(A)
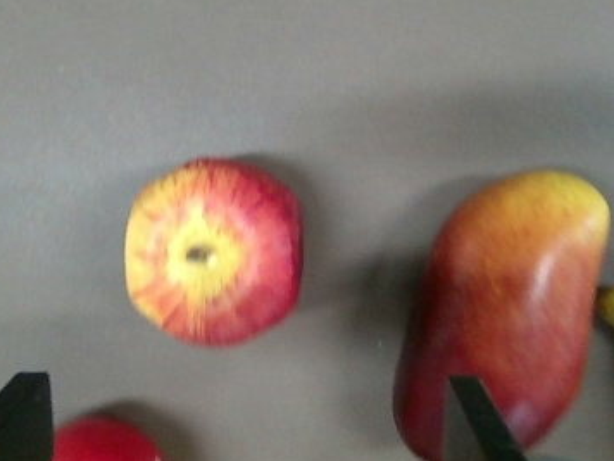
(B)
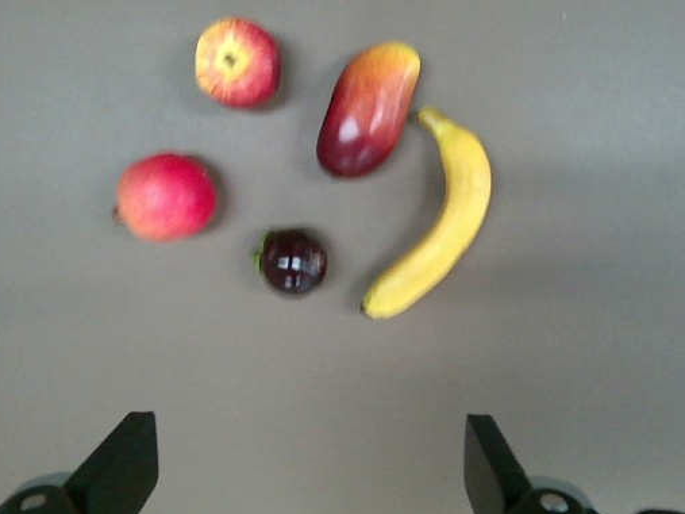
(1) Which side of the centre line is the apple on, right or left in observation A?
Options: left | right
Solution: left
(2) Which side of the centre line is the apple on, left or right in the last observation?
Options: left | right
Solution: left
